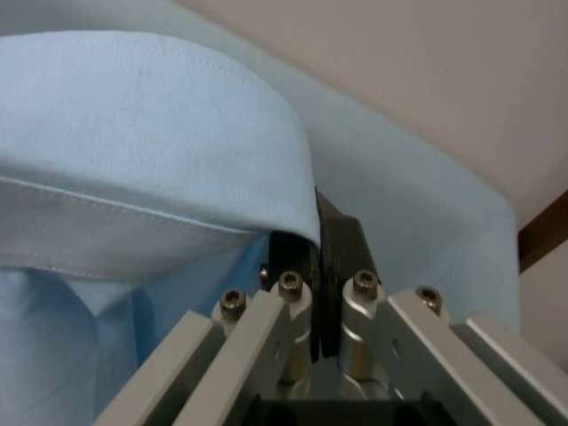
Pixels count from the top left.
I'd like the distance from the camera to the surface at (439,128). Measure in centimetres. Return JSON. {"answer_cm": 51.8}
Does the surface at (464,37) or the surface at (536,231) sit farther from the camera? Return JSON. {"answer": "surface at (536,231)"}
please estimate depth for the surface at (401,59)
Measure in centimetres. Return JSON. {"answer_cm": 47.8}
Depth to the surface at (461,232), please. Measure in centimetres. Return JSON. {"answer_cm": 50.1}
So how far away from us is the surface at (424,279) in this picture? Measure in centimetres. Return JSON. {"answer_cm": 55.7}
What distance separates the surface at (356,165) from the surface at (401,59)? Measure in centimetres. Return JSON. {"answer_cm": 15.0}
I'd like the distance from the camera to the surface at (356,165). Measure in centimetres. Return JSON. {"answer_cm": 49.2}
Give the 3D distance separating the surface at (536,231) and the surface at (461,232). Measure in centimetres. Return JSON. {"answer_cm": 15.2}
